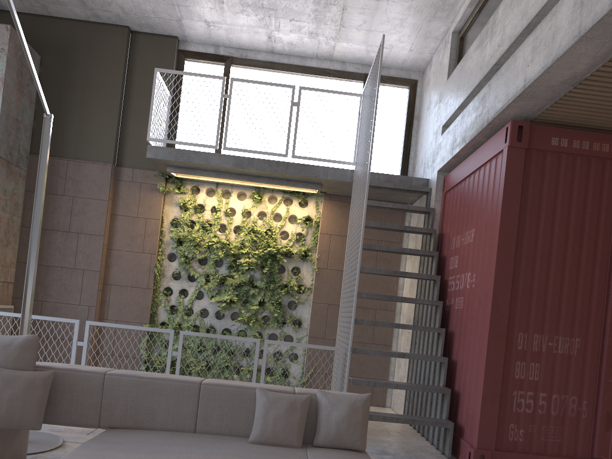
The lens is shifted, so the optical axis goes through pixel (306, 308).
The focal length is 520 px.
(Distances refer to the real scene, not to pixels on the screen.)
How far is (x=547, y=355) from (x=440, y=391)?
1036 mm

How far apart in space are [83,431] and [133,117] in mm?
4726

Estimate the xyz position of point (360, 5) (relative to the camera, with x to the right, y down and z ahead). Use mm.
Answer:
(664, -3684, 6364)

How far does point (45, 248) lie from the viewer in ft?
24.1

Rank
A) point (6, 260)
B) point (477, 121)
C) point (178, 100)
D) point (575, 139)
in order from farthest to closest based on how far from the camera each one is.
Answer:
1. point (178, 100)
2. point (6, 260)
3. point (477, 121)
4. point (575, 139)

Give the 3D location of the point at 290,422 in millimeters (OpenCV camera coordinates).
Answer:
(-99, 717, 3286)

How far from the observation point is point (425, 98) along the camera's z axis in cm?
758

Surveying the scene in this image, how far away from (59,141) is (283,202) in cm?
327

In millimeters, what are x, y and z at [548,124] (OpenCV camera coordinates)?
(2203, -1667, 4751)

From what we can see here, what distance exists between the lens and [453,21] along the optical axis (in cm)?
649

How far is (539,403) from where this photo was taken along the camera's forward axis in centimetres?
460

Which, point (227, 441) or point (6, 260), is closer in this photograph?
point (227, 441)

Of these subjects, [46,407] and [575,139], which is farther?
[575,139]

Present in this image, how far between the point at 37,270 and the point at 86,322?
2.51 m

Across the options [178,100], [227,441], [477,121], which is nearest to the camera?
[227,441]

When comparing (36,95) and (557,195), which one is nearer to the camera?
(557,195)

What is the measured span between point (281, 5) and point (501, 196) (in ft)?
13.0

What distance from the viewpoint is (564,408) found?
4.62 metres

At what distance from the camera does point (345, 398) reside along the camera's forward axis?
339cm

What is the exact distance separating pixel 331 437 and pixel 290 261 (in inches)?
185

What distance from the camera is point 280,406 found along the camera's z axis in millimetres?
3319

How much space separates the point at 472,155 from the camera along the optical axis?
5.51m

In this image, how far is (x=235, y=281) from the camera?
7.58 metres
